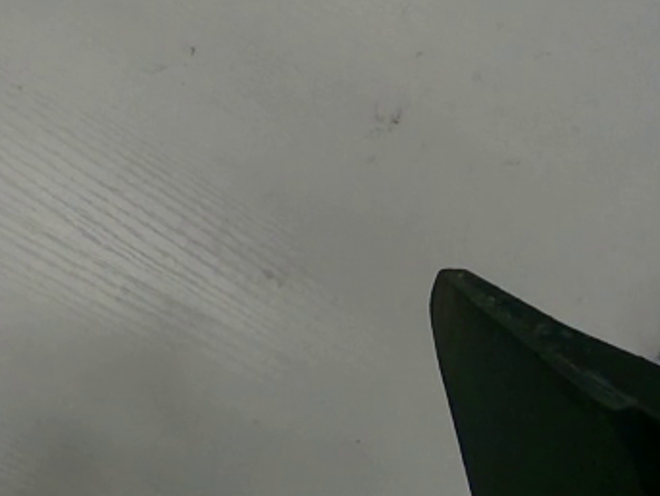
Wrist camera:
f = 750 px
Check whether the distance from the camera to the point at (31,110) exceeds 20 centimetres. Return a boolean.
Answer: True
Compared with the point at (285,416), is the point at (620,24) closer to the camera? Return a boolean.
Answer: False
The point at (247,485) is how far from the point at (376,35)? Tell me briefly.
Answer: Close to 20.1 centimetres.
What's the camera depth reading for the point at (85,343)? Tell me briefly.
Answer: That's 28.9 centimetres.
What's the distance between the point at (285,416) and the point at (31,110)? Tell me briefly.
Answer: Roughly 16.2 centimetres in a straight line.
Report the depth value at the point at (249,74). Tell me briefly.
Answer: Maybe 31.8 centimetres.
